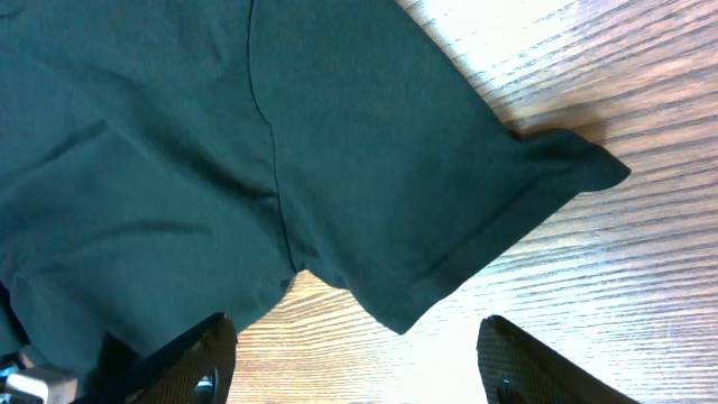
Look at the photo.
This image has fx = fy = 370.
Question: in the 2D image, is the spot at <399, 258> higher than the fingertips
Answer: yes

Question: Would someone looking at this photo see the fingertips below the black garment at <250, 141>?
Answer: yes

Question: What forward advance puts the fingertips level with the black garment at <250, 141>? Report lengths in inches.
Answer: 5.2

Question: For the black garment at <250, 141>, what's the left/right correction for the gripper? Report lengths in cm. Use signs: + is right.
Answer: -6.1

